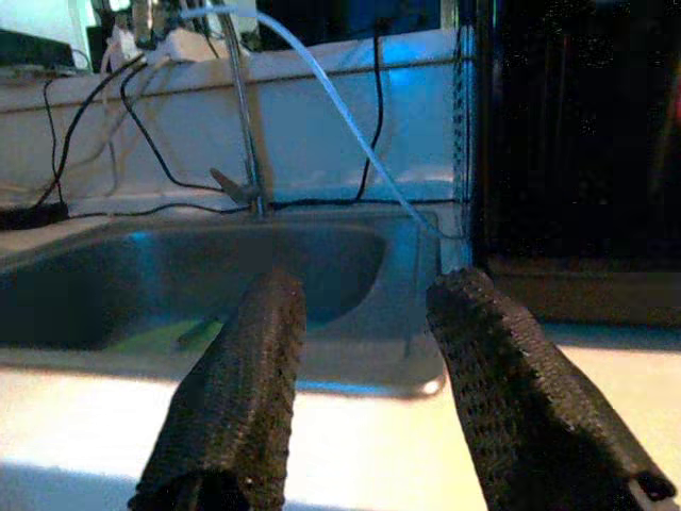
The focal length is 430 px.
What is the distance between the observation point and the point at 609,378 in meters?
0.211

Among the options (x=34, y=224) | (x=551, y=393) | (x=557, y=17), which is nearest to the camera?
(x=551, y=393)

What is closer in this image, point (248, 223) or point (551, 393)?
point (551, 393)

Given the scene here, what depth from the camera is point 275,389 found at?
0.068 m

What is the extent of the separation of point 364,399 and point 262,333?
142 millimetres

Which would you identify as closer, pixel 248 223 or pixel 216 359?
pixel 216 359

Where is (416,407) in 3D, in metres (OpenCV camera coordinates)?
(0.035, 0.071, 0.193)

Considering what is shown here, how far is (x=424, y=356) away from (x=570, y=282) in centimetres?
9.5

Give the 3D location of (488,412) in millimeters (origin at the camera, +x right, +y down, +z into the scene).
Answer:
(25, 27, 72)

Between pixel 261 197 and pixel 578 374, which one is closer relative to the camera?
pixel 578 374

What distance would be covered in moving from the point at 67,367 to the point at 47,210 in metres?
0.621

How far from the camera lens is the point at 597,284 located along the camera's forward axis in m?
0.239

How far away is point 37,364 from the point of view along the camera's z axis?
25.5 centimetres

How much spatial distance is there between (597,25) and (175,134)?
1.953 ft

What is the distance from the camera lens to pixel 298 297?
94 mm

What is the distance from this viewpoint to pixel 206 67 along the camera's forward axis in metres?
0.613

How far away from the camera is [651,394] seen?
198 mm

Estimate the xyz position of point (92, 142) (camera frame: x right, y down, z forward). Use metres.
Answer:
(-0.415, -0.182, 0.713)

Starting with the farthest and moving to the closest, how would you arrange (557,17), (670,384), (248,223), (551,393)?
(248,223)
(557,17)
(670,384)
(551,393)

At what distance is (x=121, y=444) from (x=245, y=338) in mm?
155

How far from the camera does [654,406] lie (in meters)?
0.191

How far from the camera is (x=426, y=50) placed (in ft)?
1.792

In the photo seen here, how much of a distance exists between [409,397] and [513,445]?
0.457 feet
